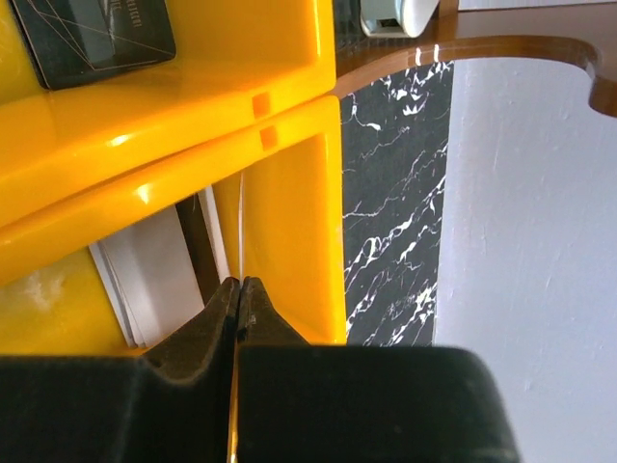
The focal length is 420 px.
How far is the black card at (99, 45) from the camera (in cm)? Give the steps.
Real size ≈ 5.3 cm
Edges: (26, 45), (174, 45)
Size in pixels = 174 - 26 = 148 px
Depth = focal length × real size / size in pixels = 420 × 5.3 / 148 = 15.0 cm
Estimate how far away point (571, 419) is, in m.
0.471
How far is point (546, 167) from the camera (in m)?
0.366
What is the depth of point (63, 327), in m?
0.175
